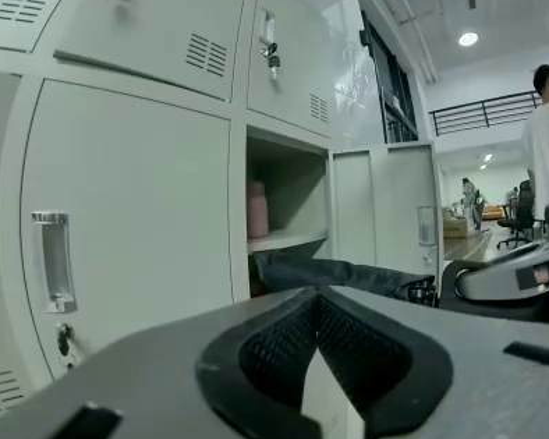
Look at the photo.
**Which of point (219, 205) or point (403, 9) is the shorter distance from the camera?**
point (219, 205)

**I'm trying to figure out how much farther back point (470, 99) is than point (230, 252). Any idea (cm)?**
around 319.8 cm

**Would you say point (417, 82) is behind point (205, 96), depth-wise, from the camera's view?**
yes

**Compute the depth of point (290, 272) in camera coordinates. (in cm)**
around 29.5 cm

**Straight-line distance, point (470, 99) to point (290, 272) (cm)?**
around 681.1 cm

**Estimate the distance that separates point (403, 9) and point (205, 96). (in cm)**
around 499.4 cm

